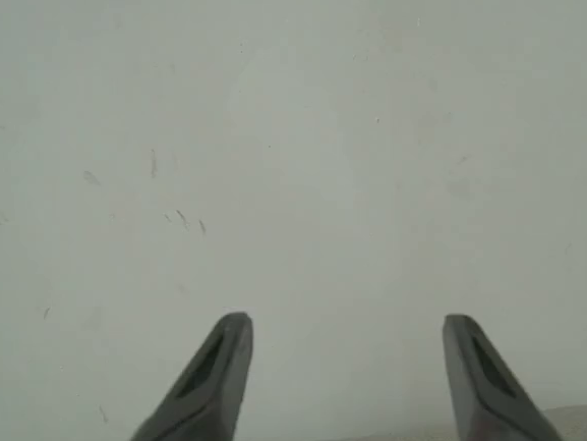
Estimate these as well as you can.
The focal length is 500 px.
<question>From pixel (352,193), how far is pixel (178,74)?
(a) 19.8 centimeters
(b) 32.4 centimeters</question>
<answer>a</answer>
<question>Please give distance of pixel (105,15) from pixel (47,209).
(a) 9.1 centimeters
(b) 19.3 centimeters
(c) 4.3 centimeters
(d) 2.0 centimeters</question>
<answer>b</answer>
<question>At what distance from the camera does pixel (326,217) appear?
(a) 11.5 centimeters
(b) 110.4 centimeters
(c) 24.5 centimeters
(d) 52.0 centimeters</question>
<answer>d</answer>
